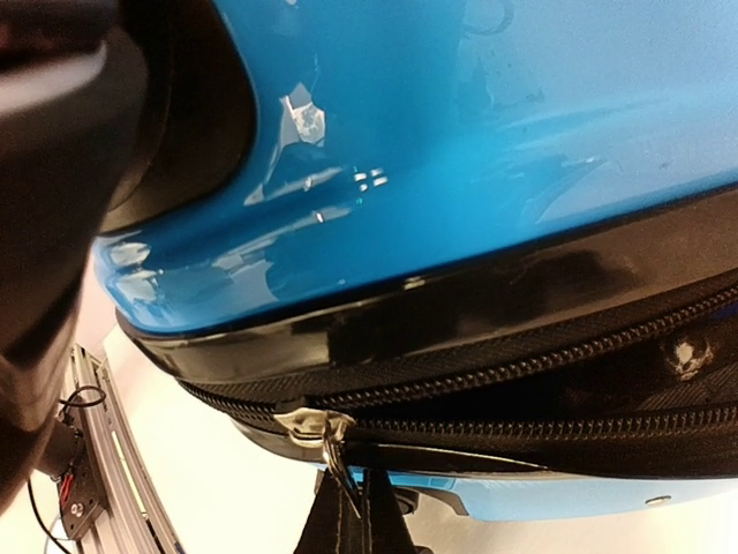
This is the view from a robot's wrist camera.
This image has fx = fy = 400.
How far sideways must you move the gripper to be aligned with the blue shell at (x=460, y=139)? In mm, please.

Right by 15mm.

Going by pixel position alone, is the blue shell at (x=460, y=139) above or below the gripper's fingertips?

Above.

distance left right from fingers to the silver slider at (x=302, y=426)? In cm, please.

Left by 1.2cm.

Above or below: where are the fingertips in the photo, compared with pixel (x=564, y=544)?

Above.

